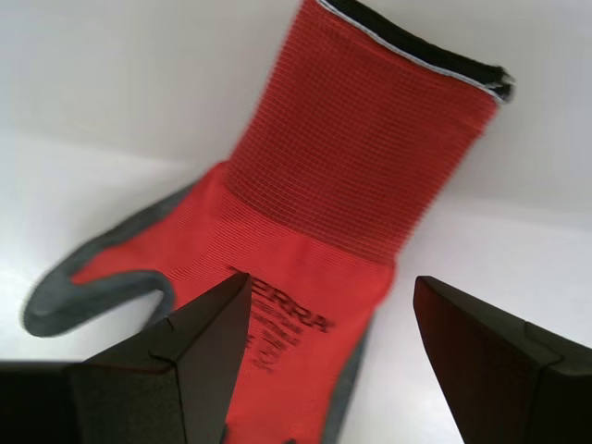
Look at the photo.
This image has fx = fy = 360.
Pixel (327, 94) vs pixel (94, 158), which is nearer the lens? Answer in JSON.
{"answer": "pixel (327, 94)"}

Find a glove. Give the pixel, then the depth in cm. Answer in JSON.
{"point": [324, 223], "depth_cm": 13}

